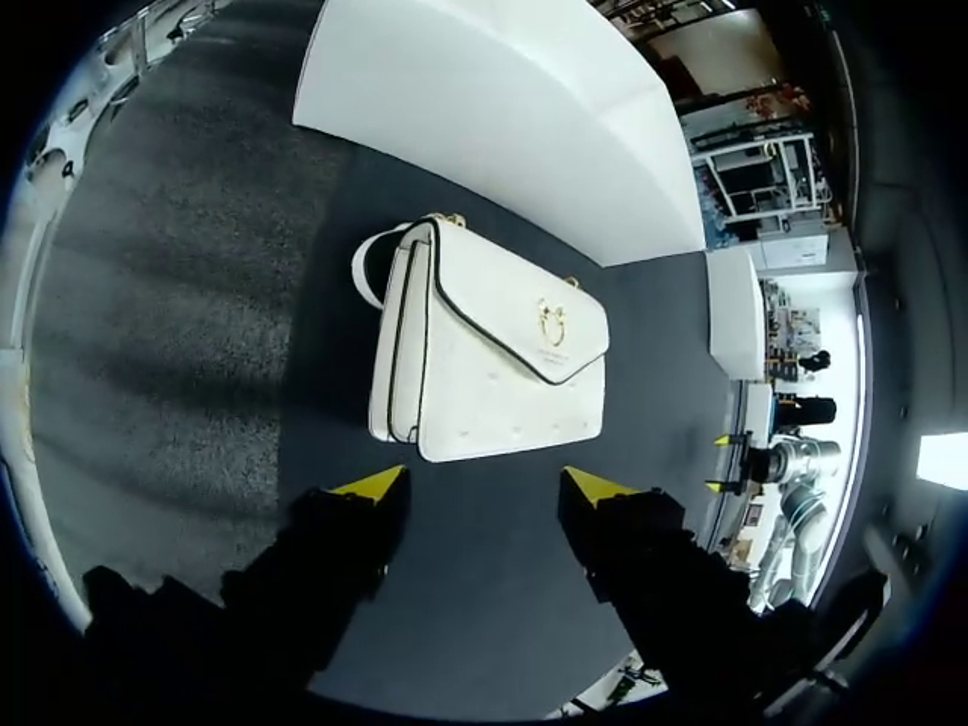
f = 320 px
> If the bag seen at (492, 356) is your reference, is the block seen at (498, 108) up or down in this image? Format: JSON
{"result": "up"}
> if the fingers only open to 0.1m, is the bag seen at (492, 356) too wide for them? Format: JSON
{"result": true}
